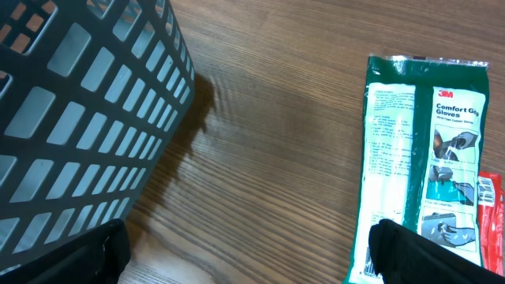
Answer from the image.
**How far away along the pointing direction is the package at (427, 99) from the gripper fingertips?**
~8.7 in

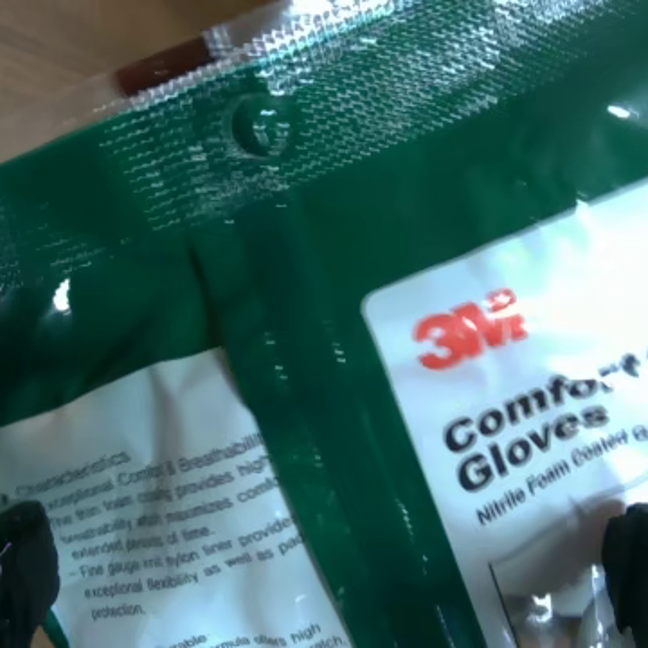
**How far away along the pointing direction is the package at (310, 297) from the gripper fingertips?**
~0.4 in

